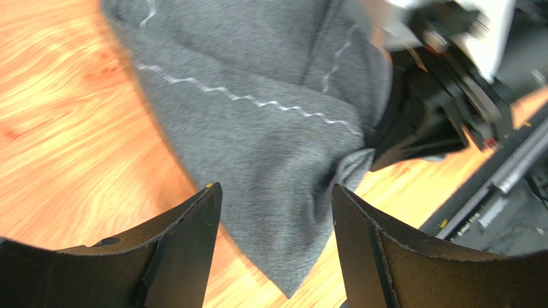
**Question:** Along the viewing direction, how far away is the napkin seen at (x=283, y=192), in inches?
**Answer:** ~8.5 inches.

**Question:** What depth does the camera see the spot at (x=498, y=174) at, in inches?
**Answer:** ~13.4 inches.

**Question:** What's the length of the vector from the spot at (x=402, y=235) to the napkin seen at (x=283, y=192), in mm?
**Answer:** ~139 millimetres.

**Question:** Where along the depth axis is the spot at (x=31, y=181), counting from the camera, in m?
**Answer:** ~0.182 metres.

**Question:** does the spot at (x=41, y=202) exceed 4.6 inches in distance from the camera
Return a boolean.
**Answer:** True

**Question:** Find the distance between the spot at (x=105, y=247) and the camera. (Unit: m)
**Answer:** ~0.065 metres.

